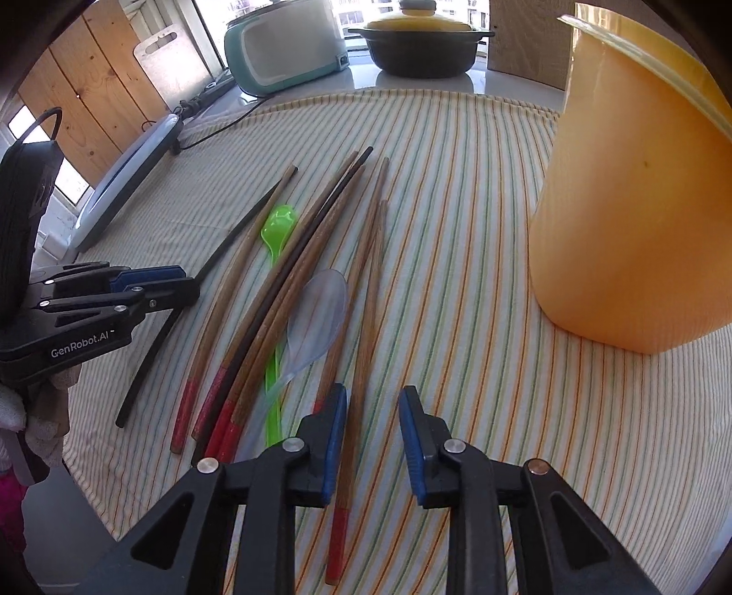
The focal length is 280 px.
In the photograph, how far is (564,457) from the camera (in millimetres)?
99

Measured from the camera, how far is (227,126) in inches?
10.01

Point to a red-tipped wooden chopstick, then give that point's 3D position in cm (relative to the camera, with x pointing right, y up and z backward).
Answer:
(370, 305), at (0.1, 0.6, -14.2)

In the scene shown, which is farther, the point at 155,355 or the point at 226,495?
the point at 155,355

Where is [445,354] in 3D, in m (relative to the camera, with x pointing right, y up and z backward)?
(0.036, -0.018, -0.129)

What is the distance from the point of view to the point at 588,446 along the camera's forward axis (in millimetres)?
97

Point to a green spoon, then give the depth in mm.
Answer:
(277, 229), 171 mm

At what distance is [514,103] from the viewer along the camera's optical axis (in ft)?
0.682

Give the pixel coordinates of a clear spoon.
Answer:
[320, 307]

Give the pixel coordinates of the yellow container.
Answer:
[641,183]

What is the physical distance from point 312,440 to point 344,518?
0.059 metres

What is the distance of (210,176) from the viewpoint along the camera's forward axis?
225 mm

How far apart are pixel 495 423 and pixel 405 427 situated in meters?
0.047

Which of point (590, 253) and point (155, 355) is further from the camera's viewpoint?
point (155, 355)

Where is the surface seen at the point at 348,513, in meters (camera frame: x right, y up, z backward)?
(-0.009, -0.091, -0.107)

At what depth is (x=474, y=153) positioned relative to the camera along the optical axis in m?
0.180

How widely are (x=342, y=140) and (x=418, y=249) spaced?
0.137 m

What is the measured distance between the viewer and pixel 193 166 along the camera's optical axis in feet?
0.803

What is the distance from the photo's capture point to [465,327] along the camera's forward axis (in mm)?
132

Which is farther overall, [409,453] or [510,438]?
[510,438]

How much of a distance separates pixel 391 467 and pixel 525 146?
25.3 cm
